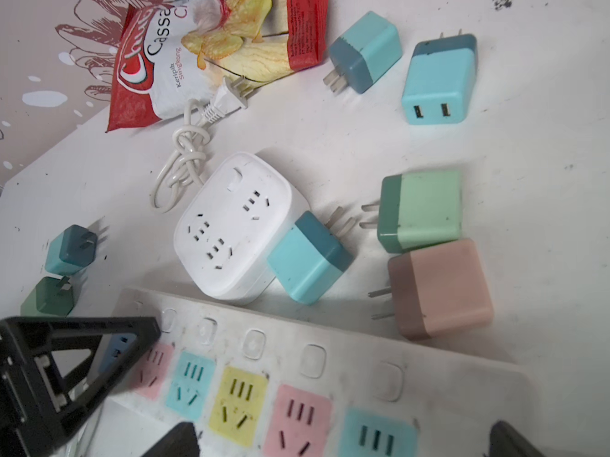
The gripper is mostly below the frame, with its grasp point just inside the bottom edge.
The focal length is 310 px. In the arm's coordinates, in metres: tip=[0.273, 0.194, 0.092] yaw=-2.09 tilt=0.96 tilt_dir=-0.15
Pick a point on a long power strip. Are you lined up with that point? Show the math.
Long power strip: pixel (451, 395)
Where the gripper would land if lowered straight down: (388, 426)
Error right in the picture: about 0.027 m
Error up in the picture: about 0.011 m
Picture right, in the arm's axes = (cos(yaw), sin(yaw)) = (cos(-2.09), sin(-2.09)) = (-0.496, -0.868)
Picture up, in the arm's axes = (-sin(yaw), cos(yaw)) = (0.868, -0.496)
Move = error right * picture right + error up * picture up = 0.027 * (-0.496, -0.868) + 0.011 * (0.868, -0.496) = (-0.004, -0.029) m
Goal = tip + move = (0.273, 0.194) + (-0.004, -0.029) = (0.269, 0.165) m
Length of the move = sqrt((-0.004)^2 + (-0.029)^2) = 0.029 m
Lined up (within 0.02 m)? 0.029 >= 0.02, so no
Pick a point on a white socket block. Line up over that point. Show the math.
White socket block: pixel (232, 230)
Where the gripper would land if lowered straight down: (388, 426)
Error right in the picture: about -0.110 m
Error up in the picture: about 0.117 m
Picture right, in the arm's axes = (cos(yaw), sin(yaw)) = (cos(-2.09), sin(-2.09)) = (-0.496, -0.868)
Picture up, in the arm's axes = (-sin(yaw), cos(yaw)) = (0.868, -0.496)
Move = error right * picture right + error up * picture up = -0.110 * (-0.496, -0.868) + 0.117 * (0.868, -0.496) = (0.156, 0.037) m
Goal = tip + move = (0.273, 0.194) + (0.156, 0.037) = (0.429, 0.231) m
Length of the move = sqrt(0.156^2 + 0.037^2) = 0.160 m
Already lined up (within 0.02 m)? 0.160 >= 0.02, so no
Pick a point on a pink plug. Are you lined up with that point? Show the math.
Pink plug: pixel (441, 288)
Where the gripper would land if lowered straight down: (388, 426)
Error right in the picture: about 0.027 m
Error up in the picture: about 0.057 m
Picture right, in the arm's axes = (cos(yaw), sin(yaw)) = (cos(-2.09), sin(-2.09)) = (-0.496, -0.868)
Picture up, in the arm's axes = (-sin(yaw), cos(yaw)) = (0.868, -0.496)
Move = error right * picture right + error up * picture up = 0.027 * (-0.496, -0.868) + 0.057 * (0.868, -0.496) = (0.036, -0.052) m
Goal = tip + move = (0.273, 0.194) + (0.036, -0.052) = (0.309, 0.142) m
Length of the move = sqrt(0.036^2 + (-0.052)^2) = 0.063 m
Lined up (within 0.02 m)? 0.063 >= 0.02, so no
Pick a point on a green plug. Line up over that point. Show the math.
Green plug: pixel (422, 210)
Where the gripper would land if lowered straight down: (388, 426)
Error right in the picture: about 0.024 m
Error up in the picture: about 0.100 m
Picture right, in the arm's axes = (cos(yaw), sin(yaw)) = (cos(-2.09), sin(-2.09)) = (-0.496, -0.868)
Picture up, in the arm's axes = (-sin(yaw), cos(yaw)) = (0.868, -0.496)
Move = error right * picture right + error up * picture up = 0.024 * (-0.496, -0.868) + 0.100 * (0.868, -0.496) = (0.075, -0.070) m
Goal = tip + move = (0.273, 0.194) + (0.075, -0.070) = (0.348, 0.124) m
Length of the move = sqrt(0.075^2 + (-0.070)^2) = 0.103 m
Already lined up (within 0.02 m)? 0.103 >= 0.02, so no
